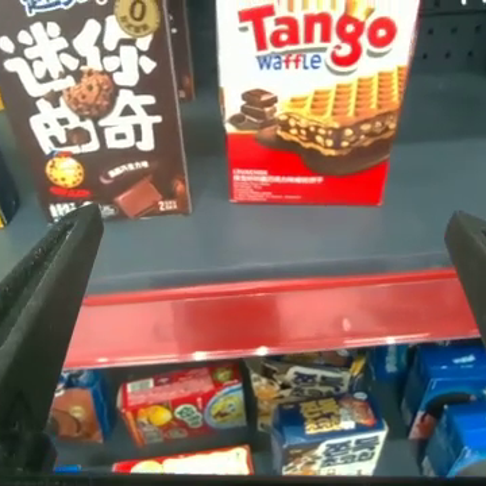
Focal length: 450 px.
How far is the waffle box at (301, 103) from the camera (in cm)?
24.7
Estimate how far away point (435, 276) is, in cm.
23.7
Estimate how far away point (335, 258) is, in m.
0.245
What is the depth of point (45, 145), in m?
0.241
